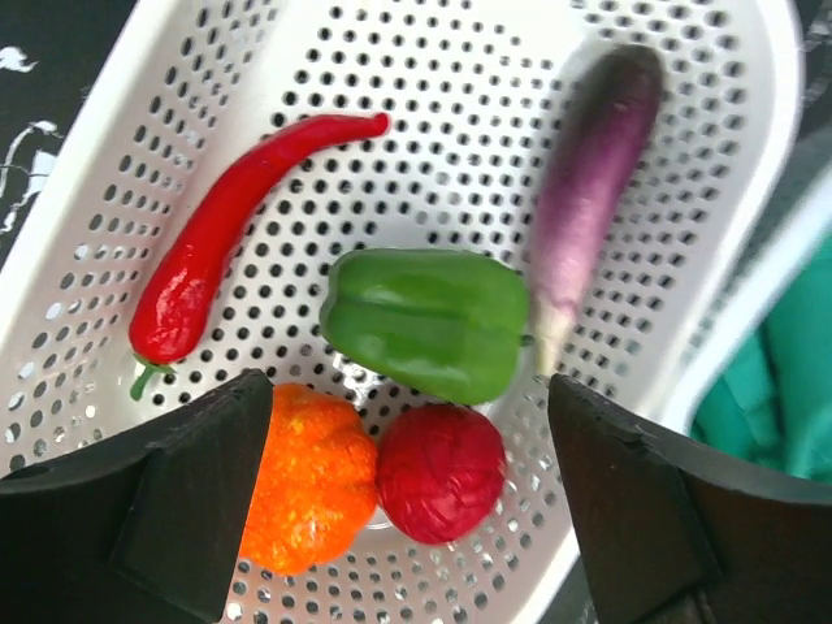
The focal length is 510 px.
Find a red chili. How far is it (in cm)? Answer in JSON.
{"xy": [219, 237], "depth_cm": 22.1}
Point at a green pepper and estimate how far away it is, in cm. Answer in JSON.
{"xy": [423, 323], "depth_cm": 21.2}
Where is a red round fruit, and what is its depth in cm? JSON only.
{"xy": [442, 471], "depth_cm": 22.4}
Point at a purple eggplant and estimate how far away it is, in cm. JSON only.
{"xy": [592, 169], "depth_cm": 24.8}
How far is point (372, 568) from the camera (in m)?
0.26
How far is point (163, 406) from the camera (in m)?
0.25
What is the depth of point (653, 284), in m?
0.24
